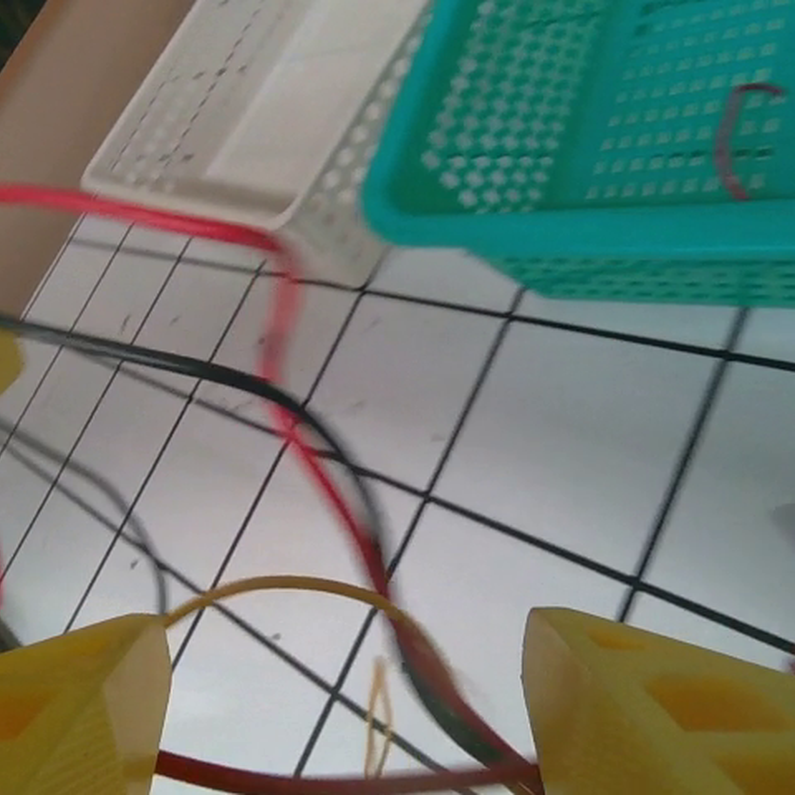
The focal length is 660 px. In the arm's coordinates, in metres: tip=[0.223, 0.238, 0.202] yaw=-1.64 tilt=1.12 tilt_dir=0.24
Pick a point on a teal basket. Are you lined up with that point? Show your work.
Teal basket: at (547, 148)
Where the gripper would land if lowered vertically: (639, 740)
Offset right in the picture ≈ 0.029 m (measured in the arm's xy plane; from this camera angle, the point appears left of the landing spot)
Offset up in the picture ≈ 0.261 m
Picture right, in the arm's axes = (cos(yaw), sin(yaw)) = (cos(-1.64), sin(-1.64)) = (-0.069, -0.998)
Picture up, in the arm's axes = (-sin(yaw), cos(yaw)) = (0.998, -0.069)
Move = offset right × picture right + offset up × picture up = 0.029 × (-0.069, -0.998) + 0.261 × (0.998, -0.069) = (0.258, -0.047) m
New position = tip + move = (0.223, 0.238) + (0.258, -0.047) = (0.481, 0.191) m
Distance to move = √(0.258² + (-0.047)²) = 0.262 m
Lined up (within 0.02 m)? 0.262 ≥ 0.02, so no
